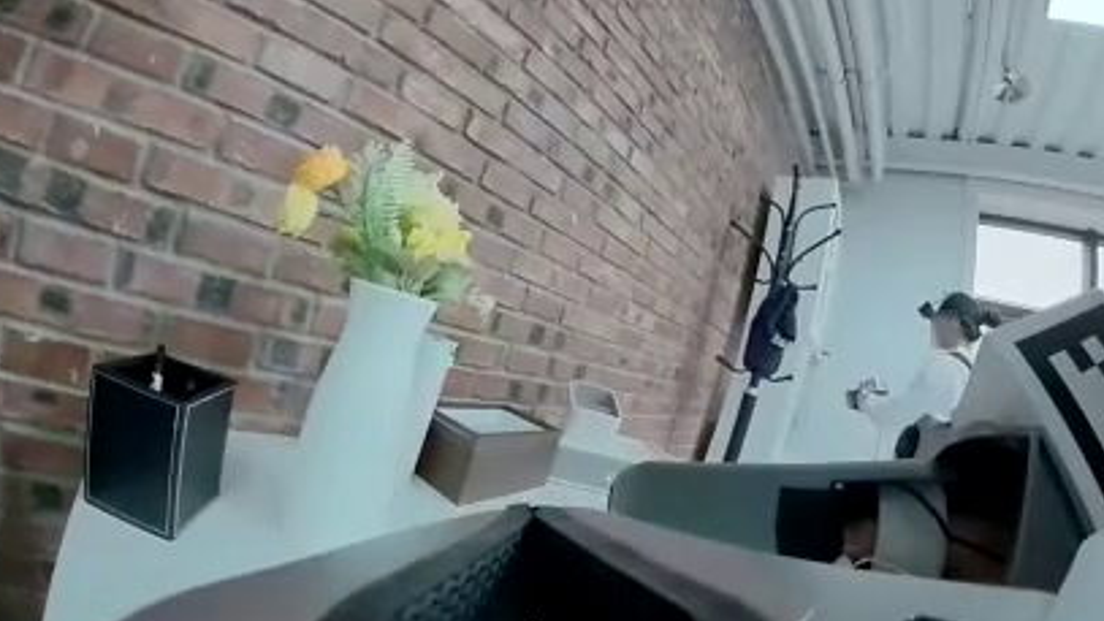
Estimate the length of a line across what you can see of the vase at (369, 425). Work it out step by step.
True size ≈ 8.6 cm
Endpoints: (307, 410), (405, 435)
Size in pixels = sqrt((405 - 307)^2 + (435 - 410)^2) = 101 px
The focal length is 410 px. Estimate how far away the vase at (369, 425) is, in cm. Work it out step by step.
Depth = focal length * true size / size in pixels = 410 * 8.6 / 101 = 34.9 cm
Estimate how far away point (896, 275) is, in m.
2.067
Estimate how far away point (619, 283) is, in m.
1.010
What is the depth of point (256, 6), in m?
0.378
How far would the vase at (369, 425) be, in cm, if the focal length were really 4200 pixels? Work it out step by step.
Depth = focal length * true size / size in pixels = 4200 * 8.6 / 101 = 357.6 cm
